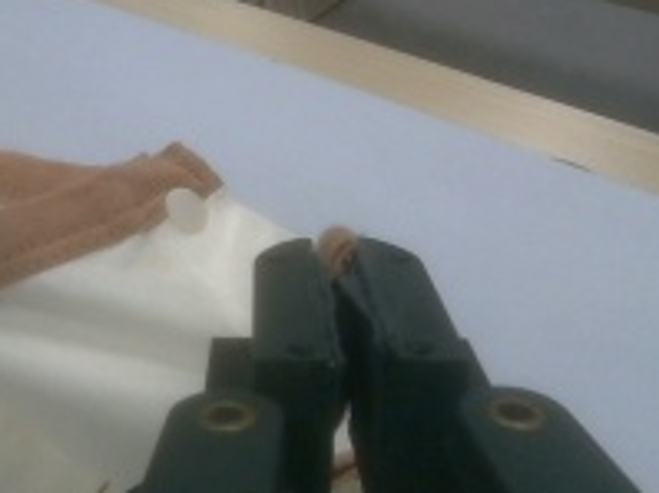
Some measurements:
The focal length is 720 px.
How far from the camera would you say the spot at pixel 442,448 is? A rough figure will do.
Around 8cm

Which sits closer to the camera, the spot at pixel 200,120 or the spot at pixel 200,408, in this frame?
The spot at pixel 200,408

How far off is the spot at pixel 355,170 from whoever took this picture? A rough figure will do.
Around 31cm

How far is the spot at pixel 200,120 from the spot at pixel 200,408? A rough figure will do.
Around 27cm

I'd like the distance from the camera to the spot at pixel 501,57. A rough figure will do.
Around 201cm

